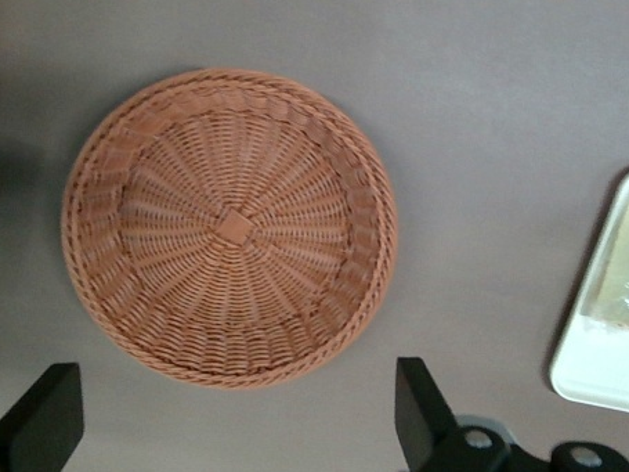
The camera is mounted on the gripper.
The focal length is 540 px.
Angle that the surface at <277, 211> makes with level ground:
3 deg
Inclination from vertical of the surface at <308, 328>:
35 deg
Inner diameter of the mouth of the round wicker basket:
27.5 cm
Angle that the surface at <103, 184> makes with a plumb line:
31 deg
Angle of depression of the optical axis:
72 deg
